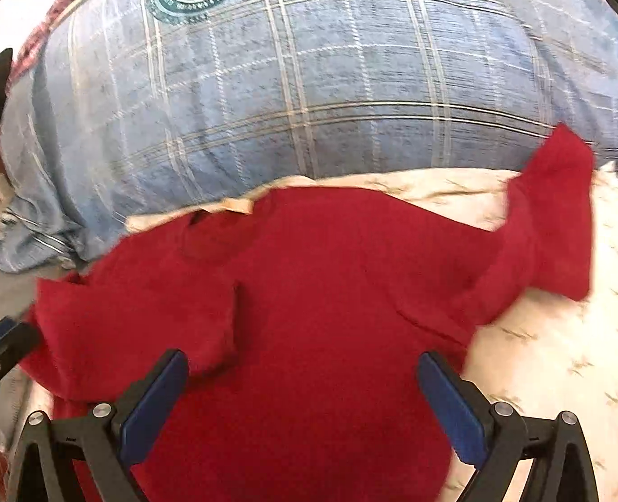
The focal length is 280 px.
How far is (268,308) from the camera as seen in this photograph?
0.19 metres

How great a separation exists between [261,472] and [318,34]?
37.5 centimetres

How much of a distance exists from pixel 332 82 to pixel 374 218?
16.0 cm

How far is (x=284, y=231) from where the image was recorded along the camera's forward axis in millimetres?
239

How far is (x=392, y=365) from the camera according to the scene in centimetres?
13.7

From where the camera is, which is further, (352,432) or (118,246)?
(118,246)

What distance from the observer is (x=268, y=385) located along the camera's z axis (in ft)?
0.47

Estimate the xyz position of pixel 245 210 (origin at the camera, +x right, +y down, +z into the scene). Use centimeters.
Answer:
(-6.8, -4.4, 28.8)

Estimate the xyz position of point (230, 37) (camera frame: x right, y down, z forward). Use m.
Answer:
(-0.087, -0.250, 0.239)

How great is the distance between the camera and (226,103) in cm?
27.1

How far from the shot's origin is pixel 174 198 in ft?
1.08

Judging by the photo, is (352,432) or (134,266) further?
(134,266)

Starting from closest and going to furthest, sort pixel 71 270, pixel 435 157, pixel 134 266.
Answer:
pixel 134 266 < pixel 435 157 < pixel 71 270

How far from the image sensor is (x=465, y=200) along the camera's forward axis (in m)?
0.24

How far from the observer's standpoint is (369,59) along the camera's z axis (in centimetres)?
24.1

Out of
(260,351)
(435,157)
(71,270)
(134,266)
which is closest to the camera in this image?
(260,351)

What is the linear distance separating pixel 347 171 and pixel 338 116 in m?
0.07

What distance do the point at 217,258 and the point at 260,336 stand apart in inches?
3.84

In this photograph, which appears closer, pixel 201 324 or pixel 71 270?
pixel 201 324

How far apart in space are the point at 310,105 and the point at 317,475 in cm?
31.4

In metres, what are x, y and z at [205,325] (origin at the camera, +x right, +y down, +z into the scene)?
(-0.072, 0.051, 0.177)

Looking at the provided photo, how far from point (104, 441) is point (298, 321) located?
0.14m

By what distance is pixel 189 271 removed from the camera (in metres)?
0.23
